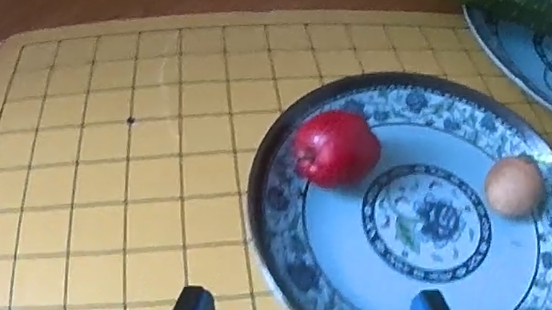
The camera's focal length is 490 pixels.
To guard the red fruit located at column 335, row 145 against a sideways collision with the tan round fruit located at column 513, row 185, on which side of the red fruit located at column 335, row 145 should a bumper go, right or left?
right
If you cropped inward from the left edge of this photo, which would be cut off first, the red fruit located at column 335, row 145 or the tan round fruit located at column 513, row 185?
the red fruit
